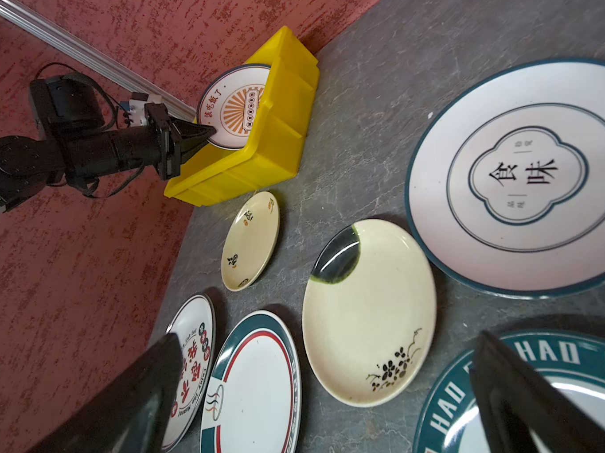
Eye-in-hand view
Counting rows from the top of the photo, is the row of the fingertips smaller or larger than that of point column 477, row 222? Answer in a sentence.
The row number is larger for the fingertips.
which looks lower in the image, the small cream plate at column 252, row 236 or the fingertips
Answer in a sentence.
The fingertips are lower in the image.
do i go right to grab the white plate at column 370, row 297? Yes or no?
yes
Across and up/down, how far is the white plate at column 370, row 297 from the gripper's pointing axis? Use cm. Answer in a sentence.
The sideways and vertical offset from the gripper's axis to the white plate at column 370, row 297 is 4.9 centimetres to the right and 13.6 centimetres down.
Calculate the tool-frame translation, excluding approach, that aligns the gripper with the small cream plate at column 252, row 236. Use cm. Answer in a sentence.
The in-plane displacement from the gripper axis to the small cream plate at column 252, row 236 amounts to 11.2 centimetres to the left and 21.2 centimetres down.
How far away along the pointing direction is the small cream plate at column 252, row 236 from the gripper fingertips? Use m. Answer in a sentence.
The approach depth from the fingertips to the small cream plate at column 252, row 236 is about 0.346 metres.
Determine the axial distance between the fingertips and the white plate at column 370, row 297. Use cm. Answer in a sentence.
Along the tool axis, the white plate at column 370, row 297 sits beyond the tool tip by 14.9 centimetres.
